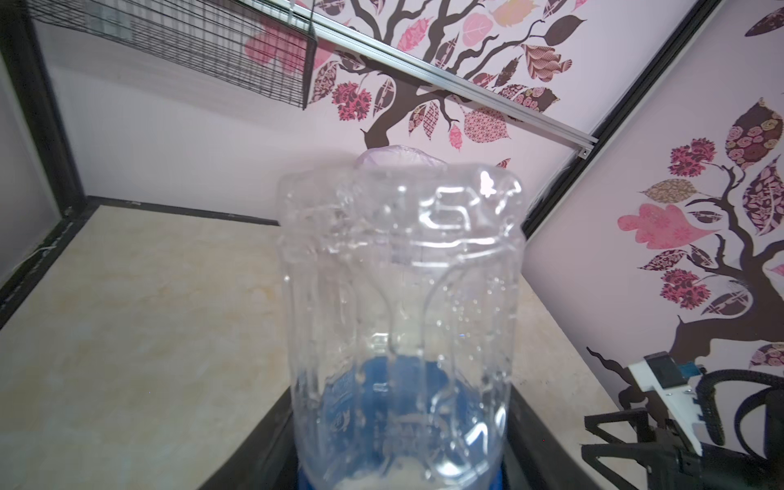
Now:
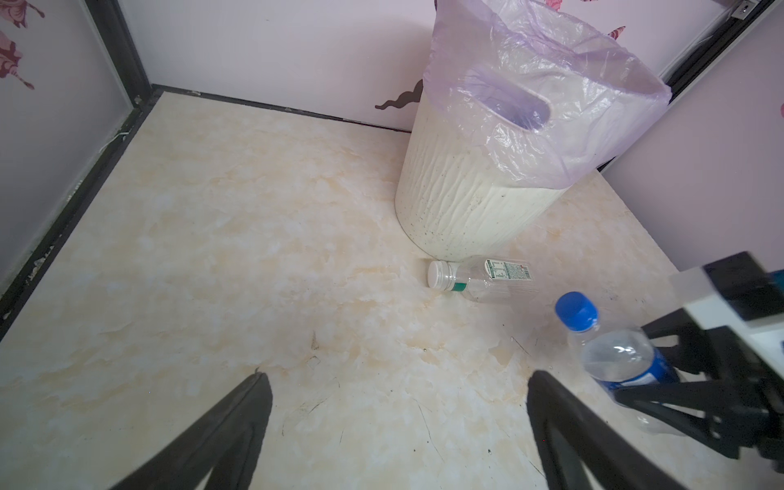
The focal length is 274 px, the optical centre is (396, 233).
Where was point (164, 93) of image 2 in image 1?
[101, 207]
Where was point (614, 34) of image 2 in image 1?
[503, 164]
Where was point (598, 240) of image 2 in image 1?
[509, 326]
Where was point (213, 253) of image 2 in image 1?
[132, 384]
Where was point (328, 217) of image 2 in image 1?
[261, 329]
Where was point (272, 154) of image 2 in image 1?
[210, 265]
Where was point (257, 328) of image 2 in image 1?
[172, 468]
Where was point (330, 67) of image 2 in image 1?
[274, 183]
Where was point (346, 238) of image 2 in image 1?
[277, 350]
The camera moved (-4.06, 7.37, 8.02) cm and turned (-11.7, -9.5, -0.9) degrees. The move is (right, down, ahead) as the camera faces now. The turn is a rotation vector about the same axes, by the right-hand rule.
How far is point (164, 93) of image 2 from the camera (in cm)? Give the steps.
Match in image 1: (101, 207)
Lens distortion: small, but non-square pixels can throw off triangulation
Depth: about 50.7 cm
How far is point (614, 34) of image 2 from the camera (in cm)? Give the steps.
Match in image 1: (503, 164)
Lens distortion: small, but non-square pixels can throw off triangulation
Depth: about 62.3 cm
